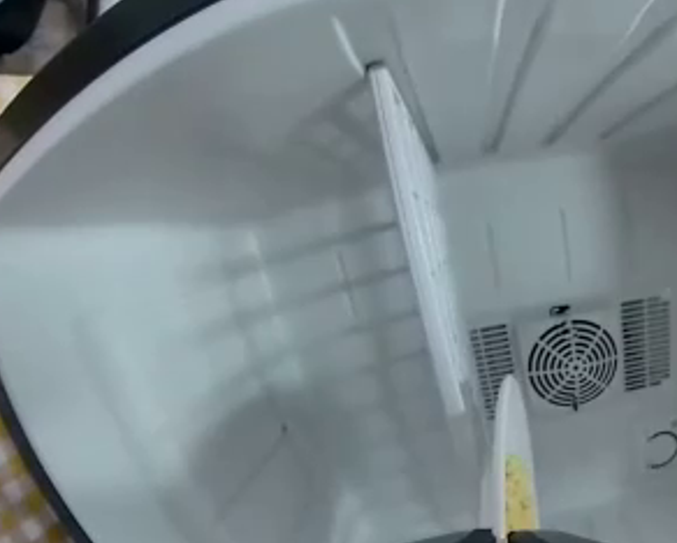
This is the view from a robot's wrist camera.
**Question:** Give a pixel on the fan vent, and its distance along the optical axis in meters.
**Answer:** (571, 358), 0.235 m

